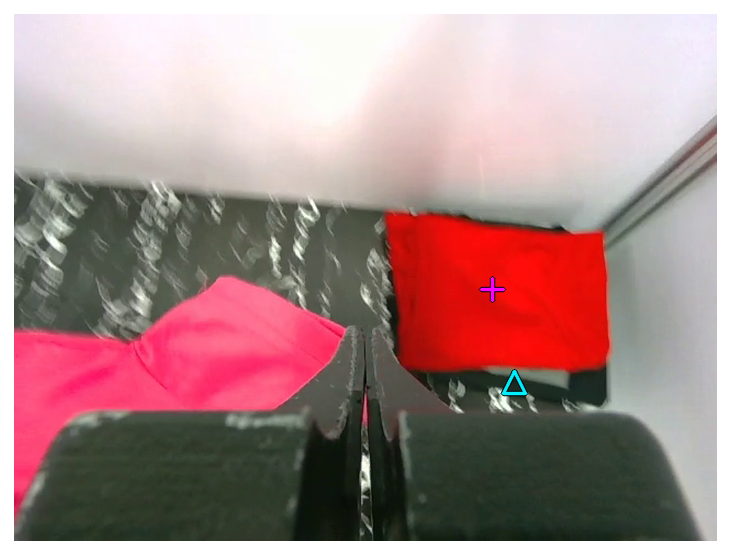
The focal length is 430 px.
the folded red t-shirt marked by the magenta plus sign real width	24.1 cm
